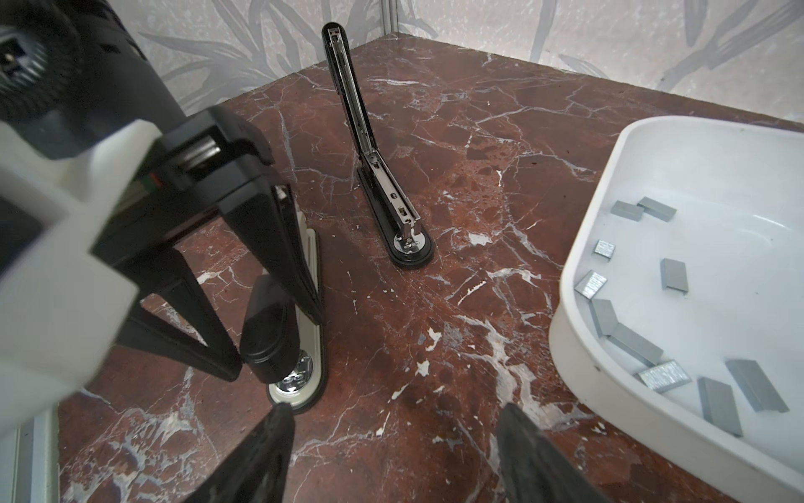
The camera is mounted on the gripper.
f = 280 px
In your own frame, how far and which ways do you need to move to touch the white oblong plastic tray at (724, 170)? Reply in plain English.
That's 276mm to the right, 40mm up and 171mm forward.
